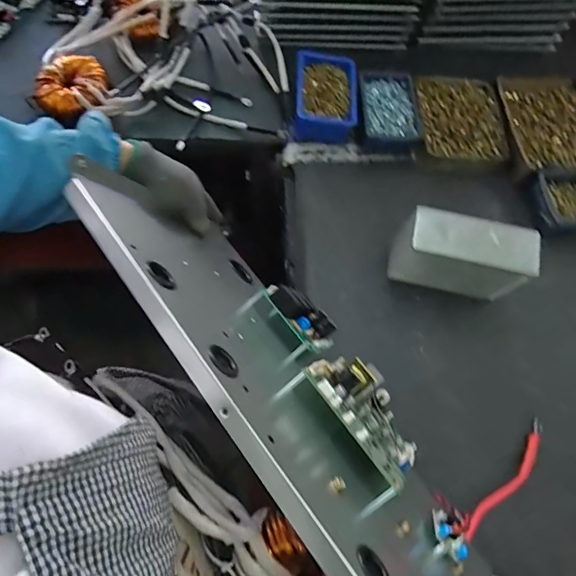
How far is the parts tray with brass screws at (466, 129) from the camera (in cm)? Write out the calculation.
Opposite edges: (416, 150), (508, 150)
Actual size ≈ 16.4 cm
Apparent size = 508 - 416 = 92 px
Focal length ≈ 420 px
Distance = focal length × actual size / apparent size = 420 × 16.4 / 92 = 74.9 cm
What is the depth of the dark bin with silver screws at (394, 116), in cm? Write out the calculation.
Opposite edges: (390, 72), (390, 151)
Actual size ≈ 13.9 cm
Apparent size = 151 - 72 = 79 px
Distance = focal length × actual size / apparent size = 420 × 13.9 / 79 = 73.9 cm
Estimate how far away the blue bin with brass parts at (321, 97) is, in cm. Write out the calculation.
Opposite edges: (323, 53), (324, 143)
Actual size ≈ 15.5 cm
Apparent size = √((324 - 323)² + (143 - 53)²) = 90 px
Distance = focal length × actual size / apparent size = 420 × 15.5 / 90 = 72.3 cm
